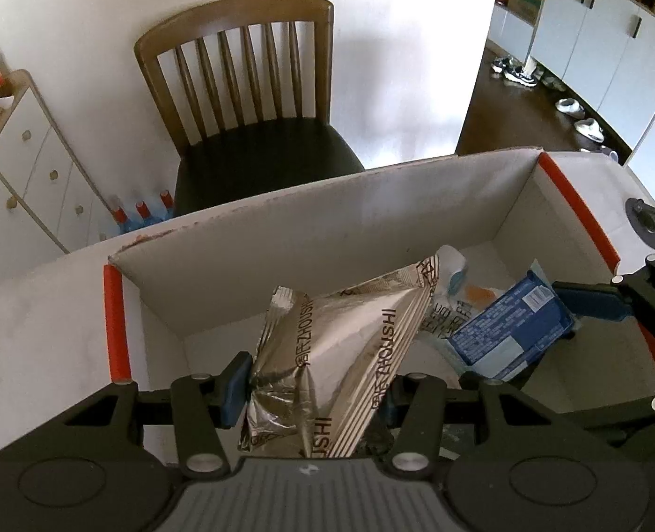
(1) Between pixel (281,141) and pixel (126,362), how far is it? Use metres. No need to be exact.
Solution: 0.77
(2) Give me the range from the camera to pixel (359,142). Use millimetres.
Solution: 1048
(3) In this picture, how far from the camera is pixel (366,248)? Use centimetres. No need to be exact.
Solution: 22
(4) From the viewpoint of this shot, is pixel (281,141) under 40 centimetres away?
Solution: No
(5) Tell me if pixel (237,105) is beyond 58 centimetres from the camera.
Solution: Yes
